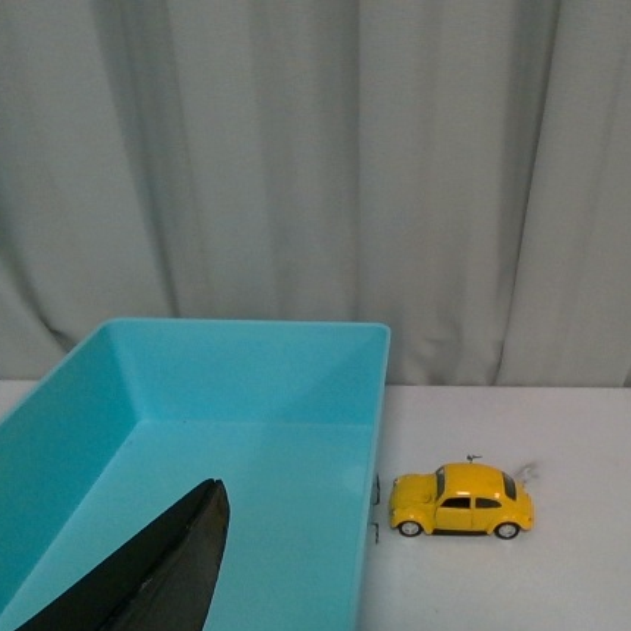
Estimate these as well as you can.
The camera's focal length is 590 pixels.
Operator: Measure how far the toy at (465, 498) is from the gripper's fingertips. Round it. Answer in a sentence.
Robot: From the fingertips, the distance to the toy at (465, 498) comes to 13 in.
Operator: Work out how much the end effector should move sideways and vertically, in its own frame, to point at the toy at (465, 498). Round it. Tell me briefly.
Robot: Move 1 in right and 9 in down.
